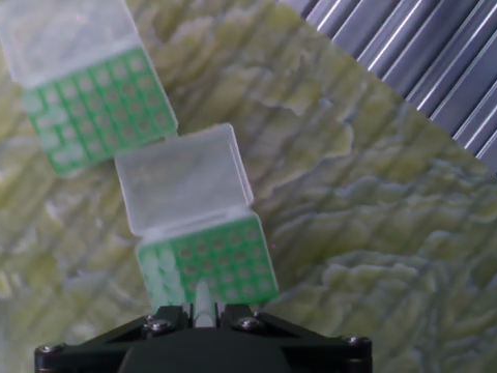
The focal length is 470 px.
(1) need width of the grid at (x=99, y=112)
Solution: It measures about 8.0 cm.
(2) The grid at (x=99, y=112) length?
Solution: 11.9 cm end to end.
